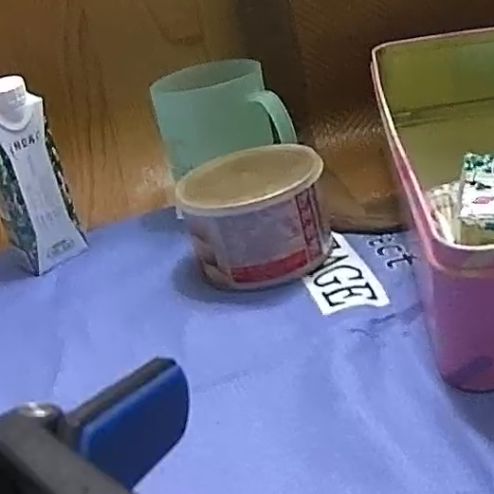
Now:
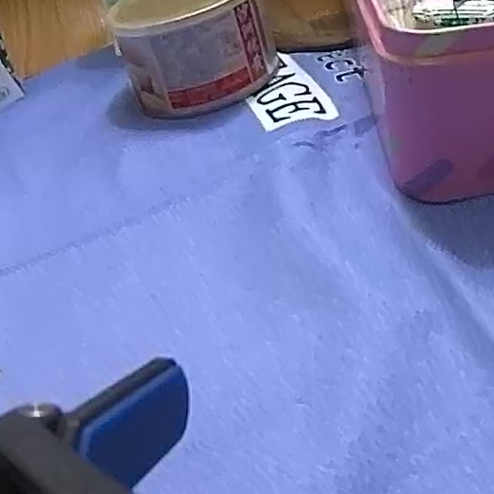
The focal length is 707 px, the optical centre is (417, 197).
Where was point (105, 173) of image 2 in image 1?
[170, 340]
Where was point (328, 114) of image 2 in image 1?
[379, 300]
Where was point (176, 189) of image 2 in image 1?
[239, 363]
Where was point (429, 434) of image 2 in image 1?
out of view
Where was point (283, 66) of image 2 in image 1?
[337, 247]
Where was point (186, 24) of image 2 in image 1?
[250, 209]
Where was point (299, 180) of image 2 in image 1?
[353, 366]
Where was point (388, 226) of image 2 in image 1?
[433, 412]
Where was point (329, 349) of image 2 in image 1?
out of view
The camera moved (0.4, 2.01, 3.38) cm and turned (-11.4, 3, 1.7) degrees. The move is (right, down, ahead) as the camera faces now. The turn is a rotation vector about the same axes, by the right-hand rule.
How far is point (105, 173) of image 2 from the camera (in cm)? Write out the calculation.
Same point in image 1: (170, 340)
Lens distortion: too large to triangulate
Depth by eye ~ 31.2 cm
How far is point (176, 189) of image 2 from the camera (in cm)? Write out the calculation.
Same point in image 1: (239, 363)
Lens distortion: too large to triangulate
Depth by eye ~ 29.1 cm
